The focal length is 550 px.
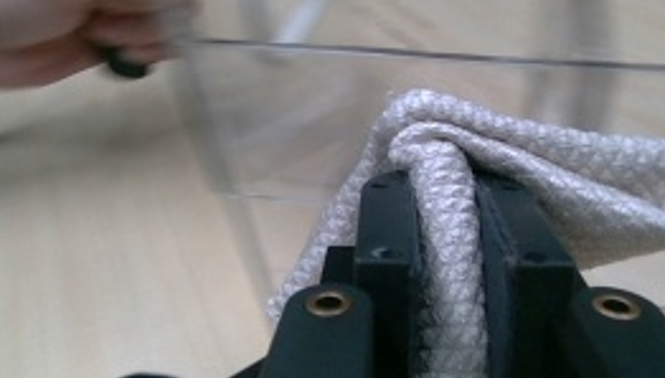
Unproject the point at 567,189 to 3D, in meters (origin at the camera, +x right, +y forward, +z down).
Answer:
(0.042, 0.095, 0.000)

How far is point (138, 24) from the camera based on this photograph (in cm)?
24.5

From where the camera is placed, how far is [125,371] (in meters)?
0.20

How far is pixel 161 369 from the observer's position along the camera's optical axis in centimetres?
20.1

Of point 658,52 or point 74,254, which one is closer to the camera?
point 74,254

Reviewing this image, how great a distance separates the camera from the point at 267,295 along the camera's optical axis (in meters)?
0.22

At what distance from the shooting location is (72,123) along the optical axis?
33.0 centimetres

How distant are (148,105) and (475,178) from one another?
0.909ft

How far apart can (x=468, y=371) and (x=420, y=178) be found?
0.03 metres

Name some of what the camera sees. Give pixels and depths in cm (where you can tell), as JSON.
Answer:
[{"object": "woven cloth", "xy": [585, 196], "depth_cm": 9.5}, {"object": "clear wall", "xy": [612, 112]}]

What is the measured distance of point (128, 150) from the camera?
0.30 metres

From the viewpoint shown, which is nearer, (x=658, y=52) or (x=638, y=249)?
(x=638, y=249)

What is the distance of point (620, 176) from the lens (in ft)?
0.32

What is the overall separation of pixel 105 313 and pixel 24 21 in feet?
0.39

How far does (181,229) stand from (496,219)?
0.632ft

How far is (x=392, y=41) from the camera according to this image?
36.4 cm

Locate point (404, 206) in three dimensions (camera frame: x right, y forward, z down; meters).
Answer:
(0.012, 0.089, 0.003)

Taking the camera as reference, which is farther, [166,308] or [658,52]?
[658,52]
